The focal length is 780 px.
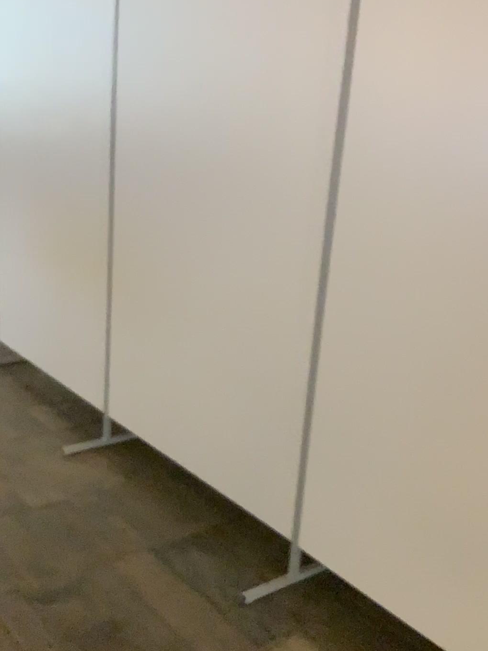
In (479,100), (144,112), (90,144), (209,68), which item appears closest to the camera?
(479,100)

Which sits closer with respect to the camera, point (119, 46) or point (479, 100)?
point (479, 100)

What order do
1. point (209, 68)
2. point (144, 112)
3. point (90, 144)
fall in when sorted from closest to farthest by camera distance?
point (209, 68)
point (144, 112)
point (90, 144)

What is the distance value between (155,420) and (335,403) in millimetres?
1037

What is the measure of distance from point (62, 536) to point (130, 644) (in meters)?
0.62

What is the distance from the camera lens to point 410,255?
6.56 ft

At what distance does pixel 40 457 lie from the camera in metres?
3.25

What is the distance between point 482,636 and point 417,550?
0.86 ft

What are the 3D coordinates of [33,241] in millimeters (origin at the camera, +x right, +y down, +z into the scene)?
(-1035, -412, 3817)

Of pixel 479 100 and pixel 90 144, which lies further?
pixel 90 144

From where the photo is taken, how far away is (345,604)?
2.40 metres

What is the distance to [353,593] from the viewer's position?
2404 millimetres

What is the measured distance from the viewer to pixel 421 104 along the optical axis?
75.5 inches

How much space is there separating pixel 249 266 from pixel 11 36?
200cm

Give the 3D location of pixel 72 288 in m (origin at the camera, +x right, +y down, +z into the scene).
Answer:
(-0.77, -0.17, 3.51)

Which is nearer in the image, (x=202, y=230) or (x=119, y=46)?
(x=202, y=230)

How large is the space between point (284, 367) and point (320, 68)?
892 mm

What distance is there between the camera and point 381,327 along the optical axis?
2.10 meters

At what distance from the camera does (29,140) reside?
3707 millimetres

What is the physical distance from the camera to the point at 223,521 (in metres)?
2.86

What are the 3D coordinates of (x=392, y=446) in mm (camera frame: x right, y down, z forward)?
(407, 331, 2119)

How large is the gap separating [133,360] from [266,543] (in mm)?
931

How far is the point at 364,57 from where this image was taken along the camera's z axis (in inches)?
80.5
